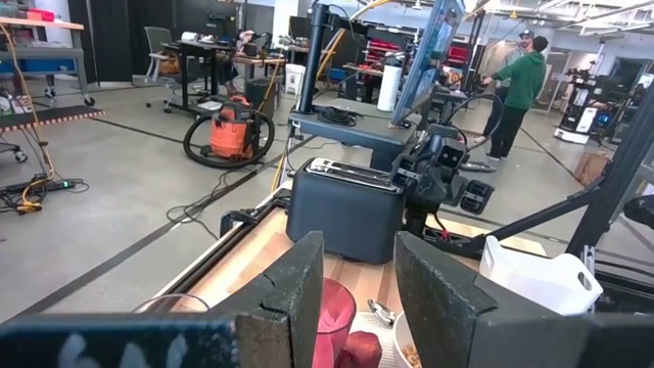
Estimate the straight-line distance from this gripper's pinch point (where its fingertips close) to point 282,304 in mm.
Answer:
52

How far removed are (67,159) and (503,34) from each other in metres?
5.737

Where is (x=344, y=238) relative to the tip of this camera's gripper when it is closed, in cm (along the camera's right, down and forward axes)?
(2.1, 8.8, 58.3)

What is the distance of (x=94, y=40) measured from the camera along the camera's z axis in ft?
14.870

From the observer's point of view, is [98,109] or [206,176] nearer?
[206,176]

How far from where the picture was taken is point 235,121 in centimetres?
313.5

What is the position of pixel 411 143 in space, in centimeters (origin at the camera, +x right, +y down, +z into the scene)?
(30.5, -16.4, 124.2)

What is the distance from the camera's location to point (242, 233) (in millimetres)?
748

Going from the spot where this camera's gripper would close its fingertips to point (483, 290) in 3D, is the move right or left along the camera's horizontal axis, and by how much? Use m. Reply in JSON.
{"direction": "right", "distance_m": 0.021}

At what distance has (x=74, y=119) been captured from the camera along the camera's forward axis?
3820 millimetres

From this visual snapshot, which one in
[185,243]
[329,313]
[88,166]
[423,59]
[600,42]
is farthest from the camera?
[600,42]

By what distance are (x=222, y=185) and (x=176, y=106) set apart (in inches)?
91.51

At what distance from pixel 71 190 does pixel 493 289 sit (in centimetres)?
310.4

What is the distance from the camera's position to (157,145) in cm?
348.2

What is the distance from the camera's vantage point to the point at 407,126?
52.48 inches

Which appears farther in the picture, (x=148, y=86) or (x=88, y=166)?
(x=148, y=86)

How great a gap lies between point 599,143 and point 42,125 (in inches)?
306.75

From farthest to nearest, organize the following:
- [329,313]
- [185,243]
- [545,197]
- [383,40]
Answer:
1. [545,197]
2. [185,243]
3. [383,40]
4. [329,313]

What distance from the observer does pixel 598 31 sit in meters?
5.093

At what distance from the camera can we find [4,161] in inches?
106.16

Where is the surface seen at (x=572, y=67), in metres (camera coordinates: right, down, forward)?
(4.061, -1.995, 5.477)

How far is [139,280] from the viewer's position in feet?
5.729

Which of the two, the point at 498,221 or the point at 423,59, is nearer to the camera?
the point at 423,59

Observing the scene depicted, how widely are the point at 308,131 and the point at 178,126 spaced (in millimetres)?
3393

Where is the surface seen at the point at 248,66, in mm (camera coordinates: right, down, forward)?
(-1214, -1802, 4946)

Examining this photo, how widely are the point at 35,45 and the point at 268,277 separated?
5.110 metres

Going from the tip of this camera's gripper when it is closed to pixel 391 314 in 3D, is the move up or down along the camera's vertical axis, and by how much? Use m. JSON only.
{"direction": "down", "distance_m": 0.208}
